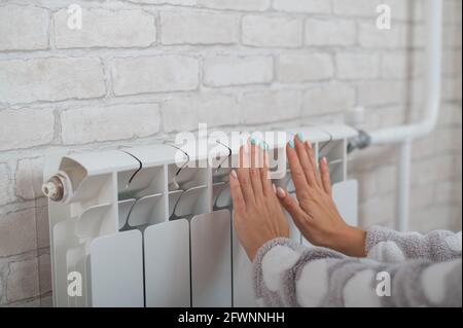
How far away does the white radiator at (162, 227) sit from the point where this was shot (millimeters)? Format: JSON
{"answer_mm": 1504}

